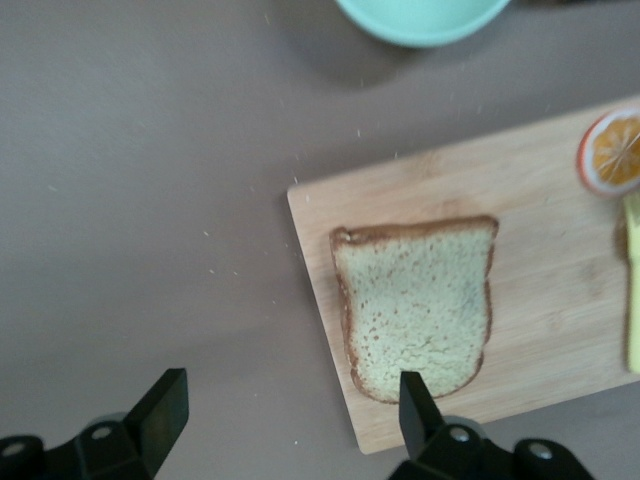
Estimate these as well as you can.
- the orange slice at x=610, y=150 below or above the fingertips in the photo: above
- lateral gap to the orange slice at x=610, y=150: right: 21.3 cm
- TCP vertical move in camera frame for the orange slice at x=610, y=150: up
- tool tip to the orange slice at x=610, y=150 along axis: 11.6 cm
